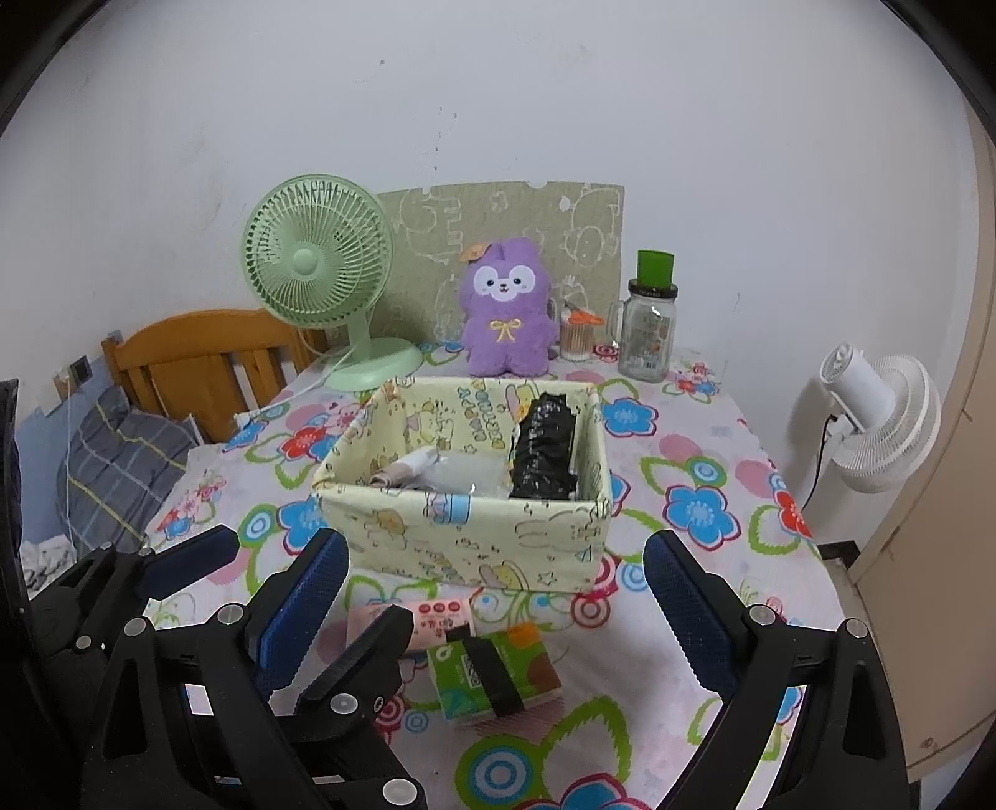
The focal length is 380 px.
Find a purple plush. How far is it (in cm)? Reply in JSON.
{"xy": [510, 333], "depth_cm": 53.1}
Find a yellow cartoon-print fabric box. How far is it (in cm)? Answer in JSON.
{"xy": [516, 544], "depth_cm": 23.2}
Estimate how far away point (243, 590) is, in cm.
26.5
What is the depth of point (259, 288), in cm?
43.6
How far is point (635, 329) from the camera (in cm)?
49.8
